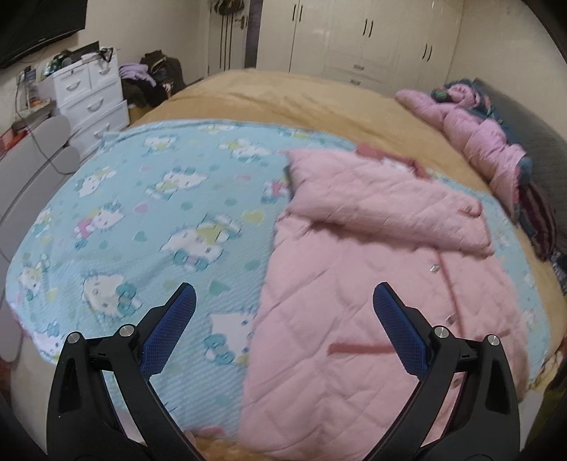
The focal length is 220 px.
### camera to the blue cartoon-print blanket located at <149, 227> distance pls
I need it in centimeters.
28.9 cm

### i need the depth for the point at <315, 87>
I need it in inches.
42.5 in

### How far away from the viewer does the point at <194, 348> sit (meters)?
0.199 m

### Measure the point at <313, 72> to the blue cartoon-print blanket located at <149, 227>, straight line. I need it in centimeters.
242.0 cm

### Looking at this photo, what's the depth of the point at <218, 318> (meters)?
0.228 m

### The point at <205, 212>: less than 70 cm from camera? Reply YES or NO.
YES

